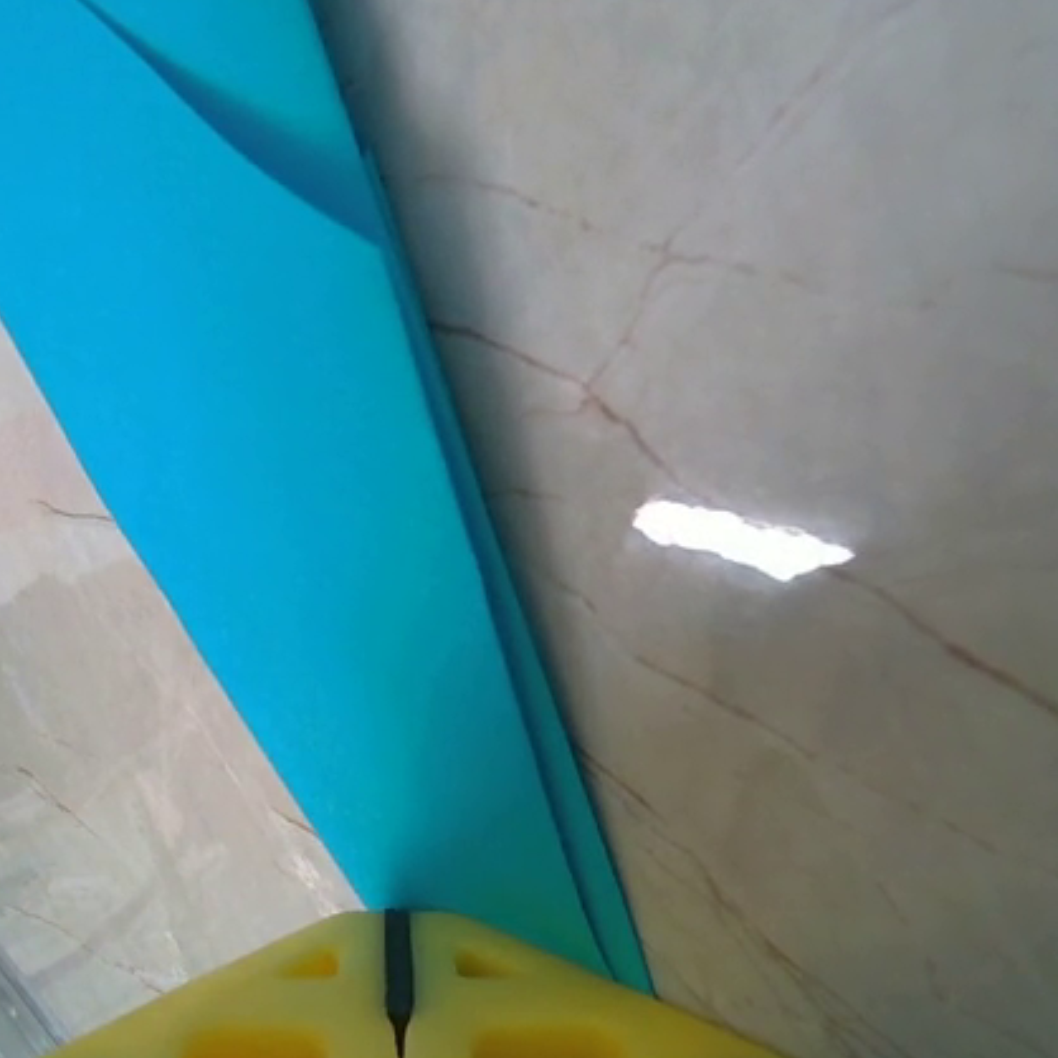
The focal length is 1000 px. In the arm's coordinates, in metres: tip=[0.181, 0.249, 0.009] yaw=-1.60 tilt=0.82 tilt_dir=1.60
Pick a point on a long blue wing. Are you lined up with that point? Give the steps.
Long blue wing: at (236, 466)
Where the gripper would land if lowered vertically: (430, 947)
Gap right in the image ≈ -0.017 m
Gap up in the image ≈ 0.046 m
Image right, in the arm's axes = (cos(yaw), sin(yaw)) = (cos(-1.60), sin(-1.60)) = (-0.029, -1.000)
Image up, in the arm's axes = (-sin(yaw), cos(yaw)) = (1.000, -0.029)
Move = gap right × image right + gap up × image up = -0.017 × (-0.029, -1.000) + 0.046 × (1.000, -0.029) = (0.046, 0.016) m
New position = tip + move = (0.181, 0.249) + (0.046, 0.016) = (0.227, 0.265) m
Distance to move = √(0.046² + 0.016²) = 0.049 m
Lined up (within 0.02 m)? 0.049 ≥ 0.02, so no
